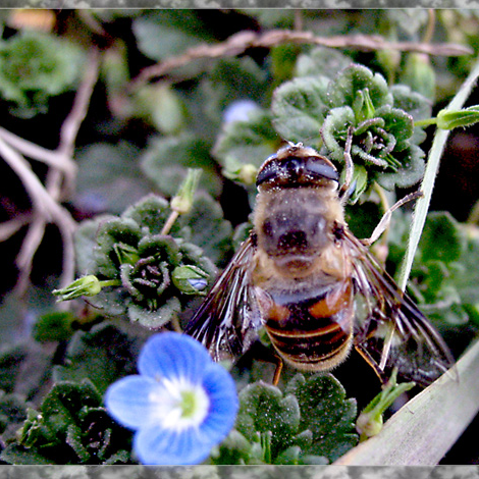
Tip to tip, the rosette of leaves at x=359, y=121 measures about 0.010 m.
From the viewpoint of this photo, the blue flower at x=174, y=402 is 0.055 m away.
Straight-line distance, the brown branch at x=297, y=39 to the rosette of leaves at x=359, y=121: 0.014 m.
